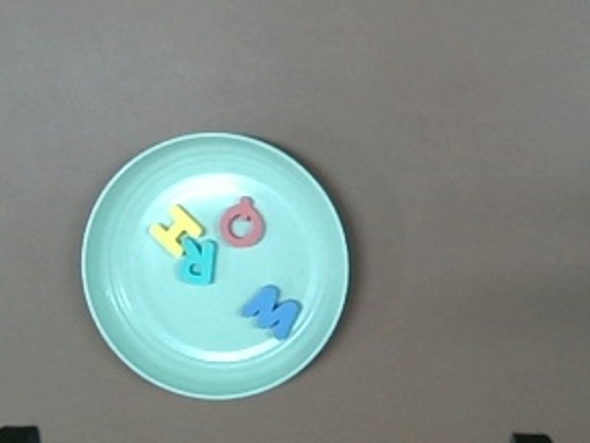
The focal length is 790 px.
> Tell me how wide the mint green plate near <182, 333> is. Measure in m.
Around 0.200 m, I'd say.
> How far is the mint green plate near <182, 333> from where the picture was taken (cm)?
The camera is 61.1 cm from the mint green plate near <182, 333>.
